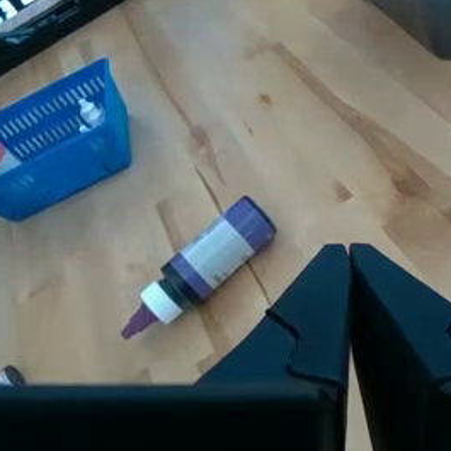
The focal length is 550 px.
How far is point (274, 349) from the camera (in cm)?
6.4
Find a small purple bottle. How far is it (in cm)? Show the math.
Pixel: (234, 239)
Opposite edges: (123, 336), (263, 211)
Apparent size = sqrt((263 - 123)**2 + (336 - 211)**2) = 188 px
Physical size ~ 12.1 cm
Depth = focal length * physical size / apparent size = 550 * 12.1 / 188 = 35.4 cm
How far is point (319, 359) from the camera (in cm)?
6.2
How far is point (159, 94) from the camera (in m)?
0.564
